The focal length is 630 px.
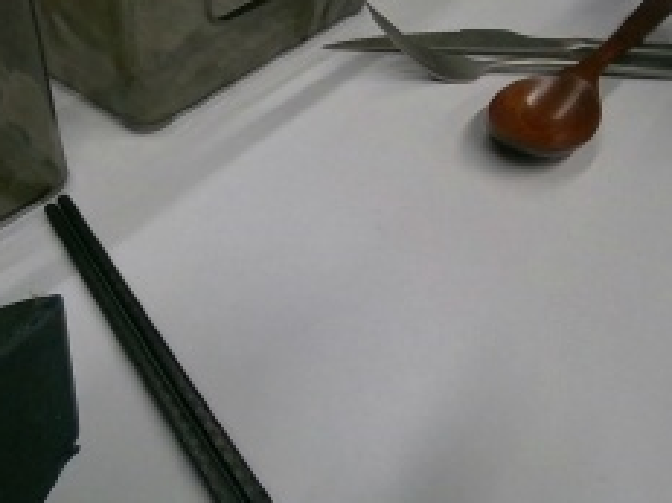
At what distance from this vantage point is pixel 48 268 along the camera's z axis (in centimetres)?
18.9

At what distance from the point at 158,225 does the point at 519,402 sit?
125 millimetres

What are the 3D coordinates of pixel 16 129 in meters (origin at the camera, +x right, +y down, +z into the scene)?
(-0.093, -0.036, 0.183)

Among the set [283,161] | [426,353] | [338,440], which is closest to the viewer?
[338,440]

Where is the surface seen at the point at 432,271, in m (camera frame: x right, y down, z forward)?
(0.031, 0.007, 0.208)

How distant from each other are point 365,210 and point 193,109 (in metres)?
0.082

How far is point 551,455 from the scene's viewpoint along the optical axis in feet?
0.554

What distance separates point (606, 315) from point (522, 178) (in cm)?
6.6

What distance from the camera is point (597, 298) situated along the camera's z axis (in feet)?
0.689

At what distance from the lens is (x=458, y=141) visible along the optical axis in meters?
0.258

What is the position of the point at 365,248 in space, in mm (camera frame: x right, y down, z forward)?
(10, -1, 211)

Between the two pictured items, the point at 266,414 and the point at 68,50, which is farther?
the point at 68,50

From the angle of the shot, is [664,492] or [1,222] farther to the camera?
[1,222]

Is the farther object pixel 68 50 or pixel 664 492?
pixel 68 50

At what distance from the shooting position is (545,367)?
18.8 centimetres

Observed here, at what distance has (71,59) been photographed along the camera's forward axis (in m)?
0.235

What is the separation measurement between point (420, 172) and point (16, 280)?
0.144m

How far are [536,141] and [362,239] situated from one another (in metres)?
0.083

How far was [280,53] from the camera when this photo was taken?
278 millimetres

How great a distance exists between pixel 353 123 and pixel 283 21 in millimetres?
55

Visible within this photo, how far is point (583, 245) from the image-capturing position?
226 millimetres

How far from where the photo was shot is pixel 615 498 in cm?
16.3

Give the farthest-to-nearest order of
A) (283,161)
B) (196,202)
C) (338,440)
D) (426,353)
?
(283,161), (196,202), (426,353), (338,440)
